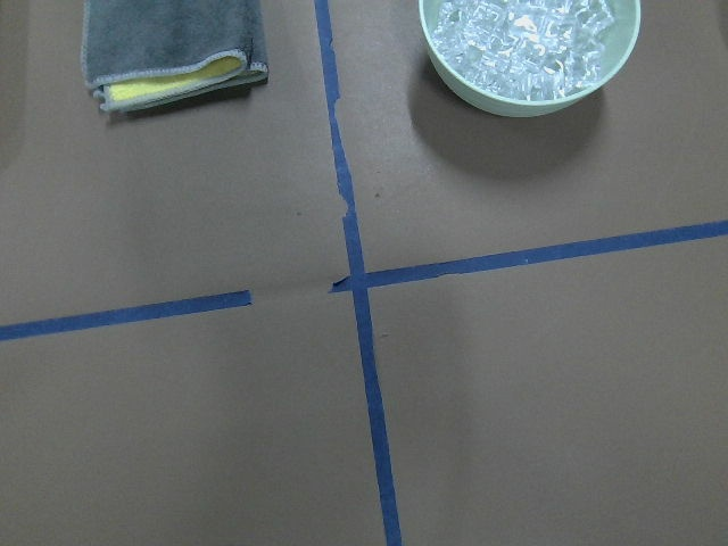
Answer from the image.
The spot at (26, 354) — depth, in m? 0.342
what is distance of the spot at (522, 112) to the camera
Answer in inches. 12.8
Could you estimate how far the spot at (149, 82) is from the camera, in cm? 36.0
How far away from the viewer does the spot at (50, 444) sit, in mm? 332
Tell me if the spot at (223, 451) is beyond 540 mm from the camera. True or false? False.
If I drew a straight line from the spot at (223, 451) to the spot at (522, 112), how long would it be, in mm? 281
